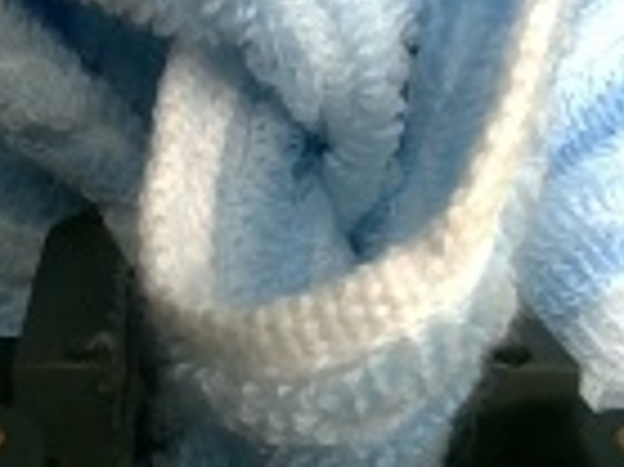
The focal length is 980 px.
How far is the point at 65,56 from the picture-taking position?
89 mm

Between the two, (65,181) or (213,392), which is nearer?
(213,392)

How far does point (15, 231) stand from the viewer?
0.331 feet

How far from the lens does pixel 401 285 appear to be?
0.07m

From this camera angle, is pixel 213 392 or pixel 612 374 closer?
pixel 213 392

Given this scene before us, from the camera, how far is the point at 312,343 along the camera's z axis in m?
0.07

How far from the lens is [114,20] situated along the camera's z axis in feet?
0.28

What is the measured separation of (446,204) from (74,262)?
34mm

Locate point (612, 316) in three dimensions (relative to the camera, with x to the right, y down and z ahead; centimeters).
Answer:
(2.8, 0.8, 9.6)

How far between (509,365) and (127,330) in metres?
0.03

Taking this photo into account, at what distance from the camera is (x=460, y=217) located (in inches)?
3.02

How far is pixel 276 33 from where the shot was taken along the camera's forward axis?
8.0 centimetres

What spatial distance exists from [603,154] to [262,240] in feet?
0.12

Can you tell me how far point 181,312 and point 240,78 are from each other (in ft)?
0.07

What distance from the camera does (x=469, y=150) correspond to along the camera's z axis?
0.08 metres

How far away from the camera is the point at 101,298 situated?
0.08 m

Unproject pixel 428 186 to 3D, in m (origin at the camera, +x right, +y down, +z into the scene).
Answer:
(0.009, -0.004, 0.083)

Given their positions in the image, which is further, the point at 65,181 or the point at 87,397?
the point at 65,181

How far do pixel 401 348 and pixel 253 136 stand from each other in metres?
0.02

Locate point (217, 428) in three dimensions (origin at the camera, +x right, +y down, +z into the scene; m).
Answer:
(-0.008, 0.017, 0.084)

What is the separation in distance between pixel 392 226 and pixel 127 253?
0.03 metres
